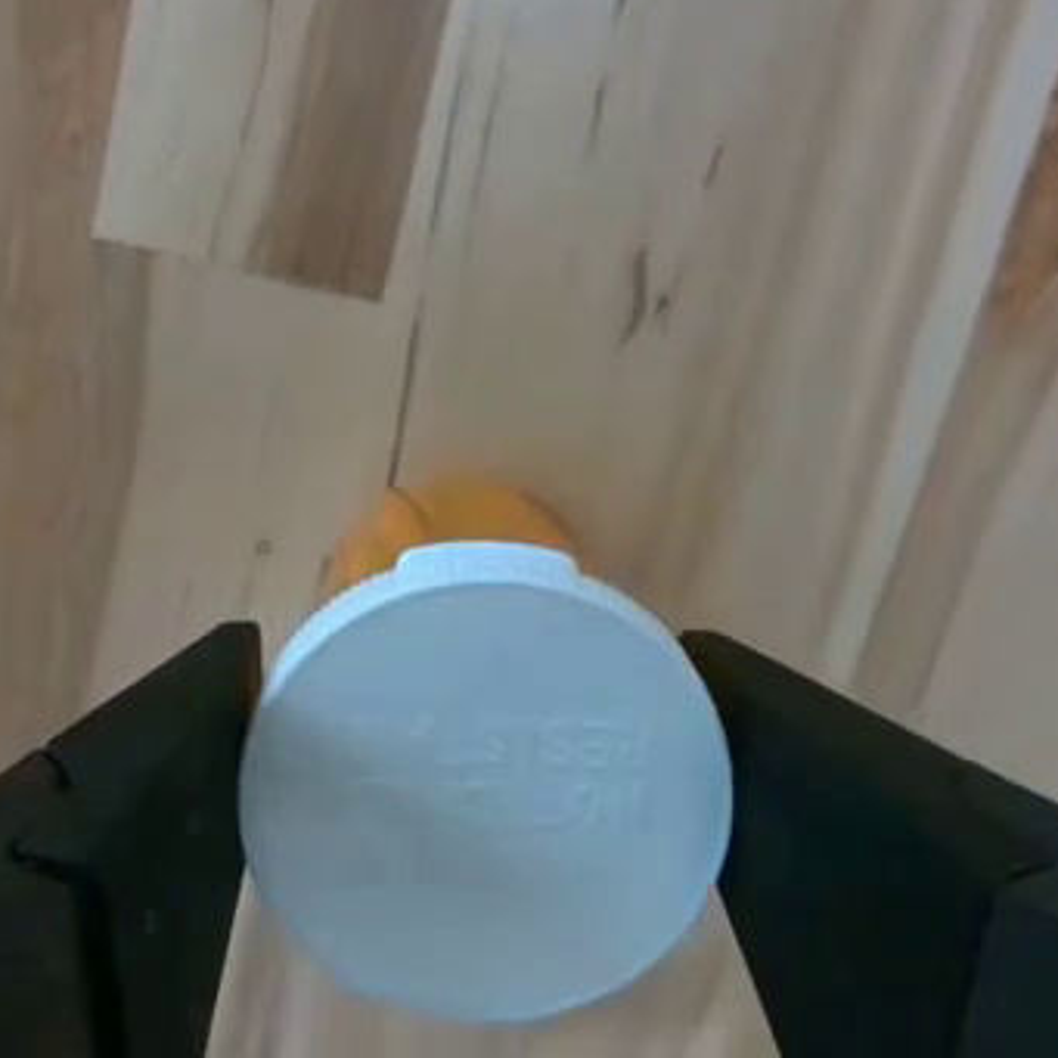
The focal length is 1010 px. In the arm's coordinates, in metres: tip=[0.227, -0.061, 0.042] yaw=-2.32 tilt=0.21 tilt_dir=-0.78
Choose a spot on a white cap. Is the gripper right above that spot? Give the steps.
White cap: at (485, 774)
Going straight down, the gripper lands at: (484, 683)
Gap right in the picture ≈ -0.001 m
Gap up in the picture ≈ -0.001 m
Picture right, in the arm's axes = (cos(yaw), sin(yaw)) = (cos(-2.32), sin(-2.32)) = (-0.681, -0.732)
Picture up, in the arm's axes = (-sin(yaw), cos(yaw)) = (0.732, -0.681)
Move = gap right × picture right + gap up × picture up = -0.001 × (-0.681, -0.732) + (-0.001) × (0.732, -0.681) = (0.000, 0.001) m
Goal = tip + move = (0.227, -0.061) + (0.000, 0.001) = (0.227, -0.060) m
Length of the move = √(0.000² + 0.001²) = 0.001 m
Lined up (within 0.02 m)? 0.001 < 0.02, so yes
